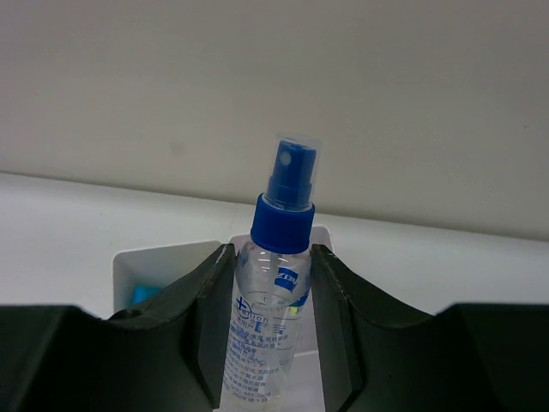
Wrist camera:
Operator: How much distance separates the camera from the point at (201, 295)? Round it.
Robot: Roughly 3 inches.
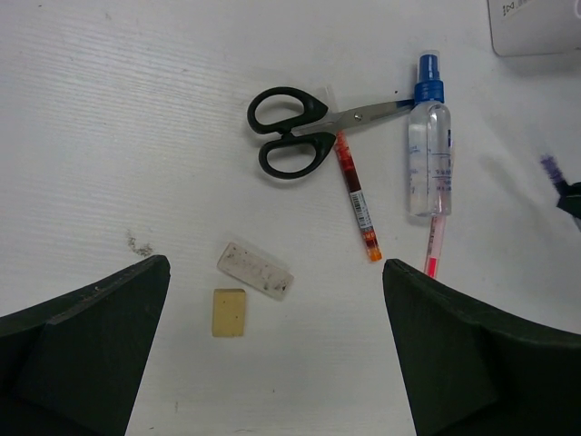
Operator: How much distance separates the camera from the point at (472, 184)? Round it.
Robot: Roughly 12 inches.
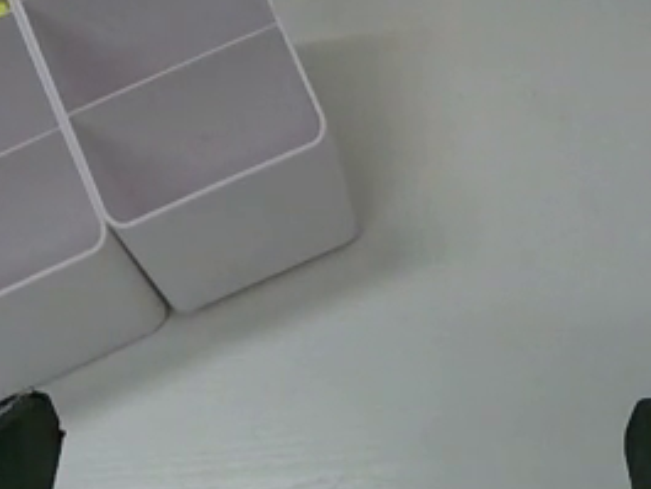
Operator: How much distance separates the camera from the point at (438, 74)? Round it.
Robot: Roughly 19 inches.
